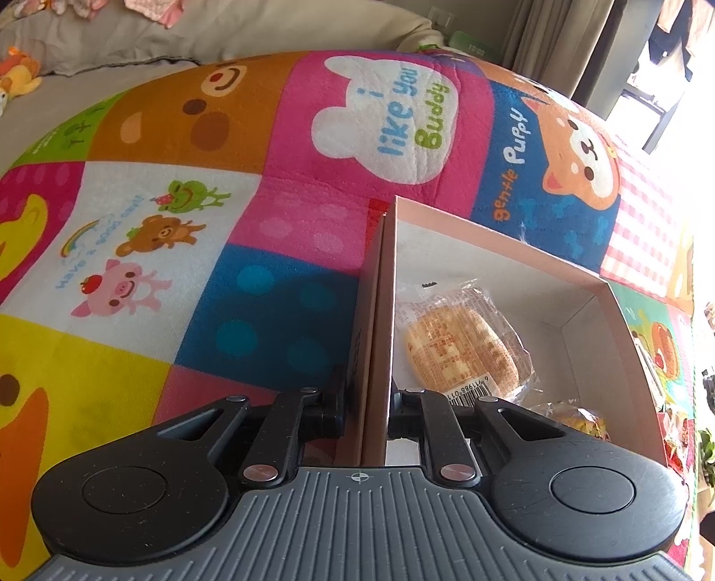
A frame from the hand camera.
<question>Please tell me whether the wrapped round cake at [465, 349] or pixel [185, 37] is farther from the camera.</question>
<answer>pixel [185, 37]</answer>
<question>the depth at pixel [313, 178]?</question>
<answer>about 28.4 centimeters</answer>
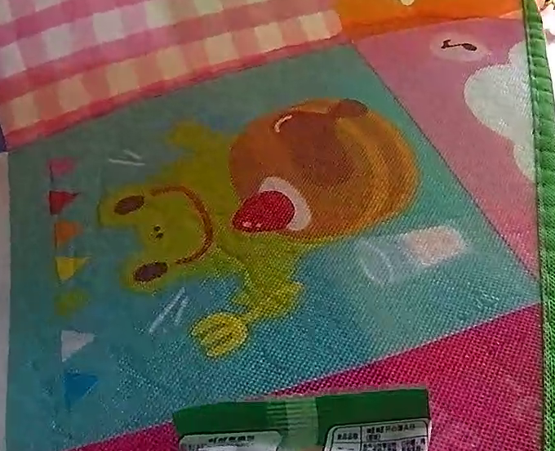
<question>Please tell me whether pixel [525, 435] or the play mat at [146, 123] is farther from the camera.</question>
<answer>the play mat at [146, 123]</answer>
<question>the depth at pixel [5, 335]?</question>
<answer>about 22.4 centimeters</answer>
